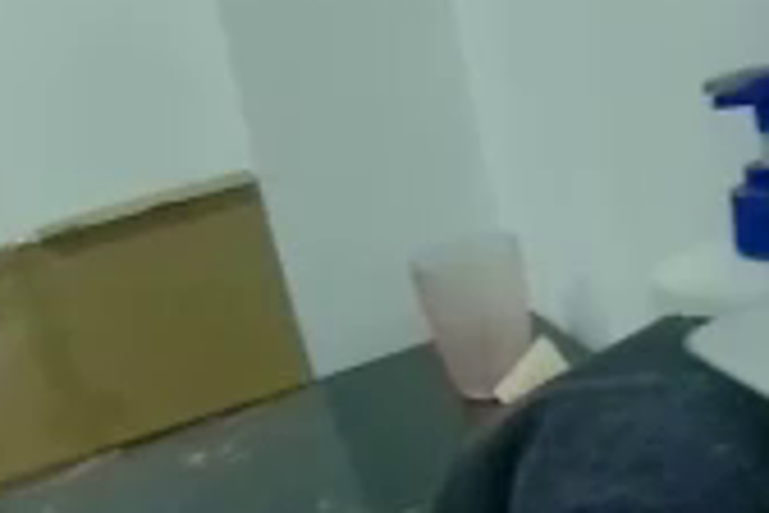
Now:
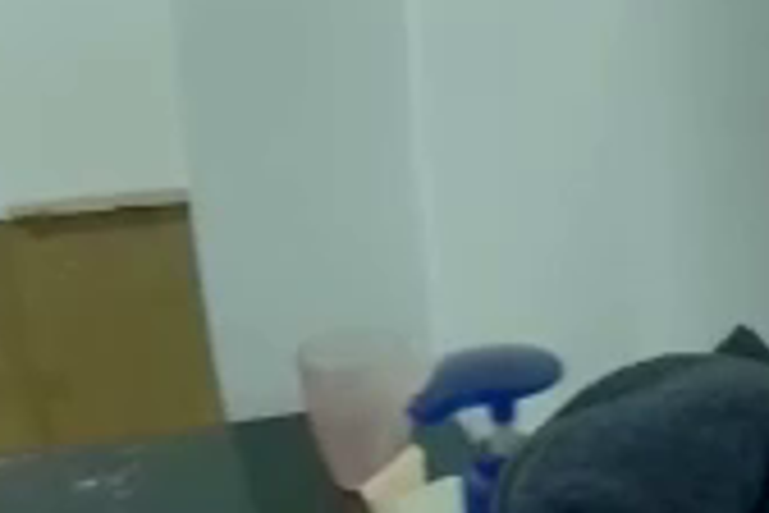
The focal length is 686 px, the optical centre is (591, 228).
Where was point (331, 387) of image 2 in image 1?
[449, 291]
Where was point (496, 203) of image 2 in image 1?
[608, 61]
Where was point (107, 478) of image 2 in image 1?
[214, 450]
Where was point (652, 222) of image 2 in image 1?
out of view
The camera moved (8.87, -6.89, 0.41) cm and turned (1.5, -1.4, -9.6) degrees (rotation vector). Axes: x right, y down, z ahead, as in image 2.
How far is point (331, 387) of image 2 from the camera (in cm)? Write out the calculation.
Match in image 1: (449, 291)
Lens distortion: too large to triangulate
Estimated depth ≈ 44.8 cm
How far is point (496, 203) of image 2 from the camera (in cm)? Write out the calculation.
Match in image 1: (608, 61)
Lens distortion: small
With the camera's turn undone = (608, 61) rotated by (-1.5, 1.4, 9.6) degrees = (651, 86)
Shift in x = 651 - 496 = 155 px
Pixels from centre = 651 - 591 = 60 px
Depth = (focal length * move right - pixels from centre * move ahead) / shift = (686 * 8.87 - 60 * 0.41) / 155 = (6084.82 - 24.6) / 155 = 6060.22 / 155 = 39.1 cm
